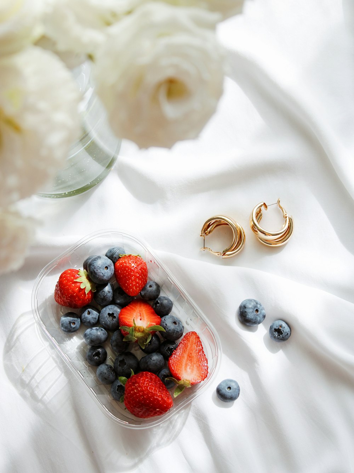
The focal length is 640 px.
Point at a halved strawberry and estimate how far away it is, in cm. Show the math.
Position in the image: (188, 362)
Edges: (177, 395), (194, 331)
Span in the image = sqrt((194 - 177)^2 + (395 - 331)^2) = 66 px
Real span ≈ 4.2 cm
Distance from the camera = focal length * real span / span in the image = 640 * 4.2 / 66 = 40.7 cm
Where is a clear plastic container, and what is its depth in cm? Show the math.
Position in the image: (76, 338)
Edges: (53, 260), (194, 398)
Span in the image = sqrt((194 - 53)^2 + (398 - 260)^2) = 197 px
Real span ≈ 13.0 cm
Distance from the camera = focal length * real span / span in the image = 640 * 13.0 / 197 = 42.2 cm
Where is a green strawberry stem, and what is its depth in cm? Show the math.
Position in the image: (140, 333)
Edges: (120, 330), (165, 330)
Span in the image = 165 - 120 = 45 px
Real span ≈ 2.8 cm
Distance from the camera = focal length * real span / span in the image = 640 * 2.8 / 45 = 39.8 cm
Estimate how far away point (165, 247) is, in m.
0.432
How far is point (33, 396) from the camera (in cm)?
41.7
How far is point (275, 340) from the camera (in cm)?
41.6
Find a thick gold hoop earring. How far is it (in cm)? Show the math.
Position in the image: (267, 234)
Edges: (252, 213), (288, 239)
Span in the image = sqrt((288 - 252)^2 + (239 - 213)^2) = 44 px
Real span ≈ 3.0 cm
Distance from the camera = focal length * real span / span in the image = 640 * 3.0 / 44 = 43.6 cm
